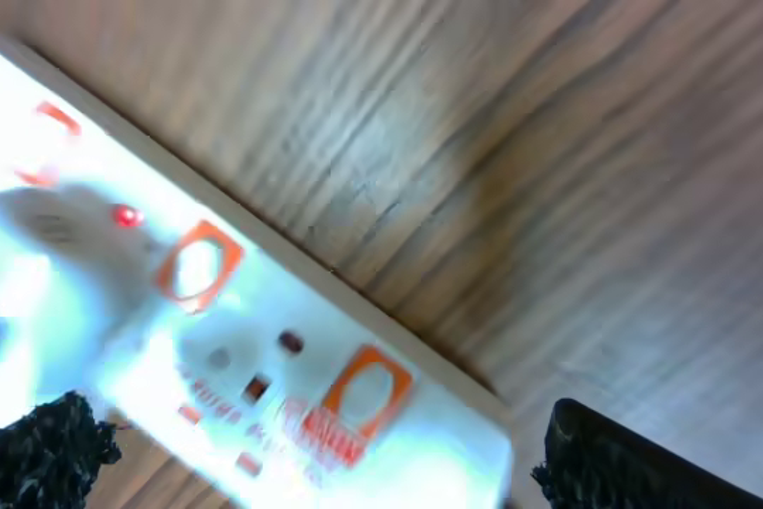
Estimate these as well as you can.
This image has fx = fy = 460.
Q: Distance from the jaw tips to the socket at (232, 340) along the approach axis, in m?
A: 0.029
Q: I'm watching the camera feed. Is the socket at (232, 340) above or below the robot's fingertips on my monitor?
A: above
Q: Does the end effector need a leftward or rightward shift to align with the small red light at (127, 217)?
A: left
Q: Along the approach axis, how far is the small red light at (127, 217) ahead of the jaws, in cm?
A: 4.0
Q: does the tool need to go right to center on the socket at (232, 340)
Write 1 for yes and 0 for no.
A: 0
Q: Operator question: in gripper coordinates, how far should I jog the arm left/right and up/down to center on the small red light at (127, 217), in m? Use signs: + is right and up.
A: -0.052, 0.030
